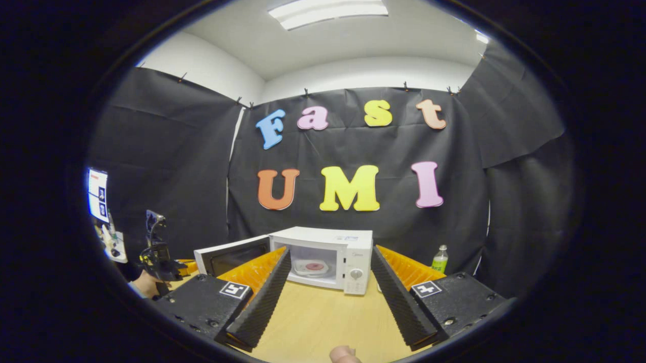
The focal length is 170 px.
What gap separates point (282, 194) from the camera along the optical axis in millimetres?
1014

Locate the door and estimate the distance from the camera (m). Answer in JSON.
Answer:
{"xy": [230, 255], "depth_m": 0.370}

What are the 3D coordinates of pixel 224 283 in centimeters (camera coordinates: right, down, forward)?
(-6.0, 6.9, 6.5)

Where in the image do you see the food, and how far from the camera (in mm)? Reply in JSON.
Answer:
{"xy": [314, 266], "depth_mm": 635}

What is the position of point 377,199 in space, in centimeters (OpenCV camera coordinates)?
(29.8, 10.9, 85.4)

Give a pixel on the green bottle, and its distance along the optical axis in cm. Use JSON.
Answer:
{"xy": [439, 259], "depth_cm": 41.9}

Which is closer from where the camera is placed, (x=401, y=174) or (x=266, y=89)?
(x=401, y=174)

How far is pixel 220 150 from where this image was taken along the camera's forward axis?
1057 mm

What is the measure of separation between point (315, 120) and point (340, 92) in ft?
1.104

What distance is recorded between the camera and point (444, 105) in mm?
805

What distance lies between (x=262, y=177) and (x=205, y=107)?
0.827 metres

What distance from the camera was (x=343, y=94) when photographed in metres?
1.036

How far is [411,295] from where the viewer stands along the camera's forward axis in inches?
2.40

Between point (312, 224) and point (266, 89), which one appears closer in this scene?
point (312, 224)

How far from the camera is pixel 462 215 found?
0.666 metres

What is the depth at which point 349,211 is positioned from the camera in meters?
0.885

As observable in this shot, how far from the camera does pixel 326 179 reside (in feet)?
3.184

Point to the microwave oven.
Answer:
(334, 258)

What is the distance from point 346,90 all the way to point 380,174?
2.492 feet

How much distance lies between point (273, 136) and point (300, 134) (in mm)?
221

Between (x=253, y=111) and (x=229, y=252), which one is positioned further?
(x=253, y=111)
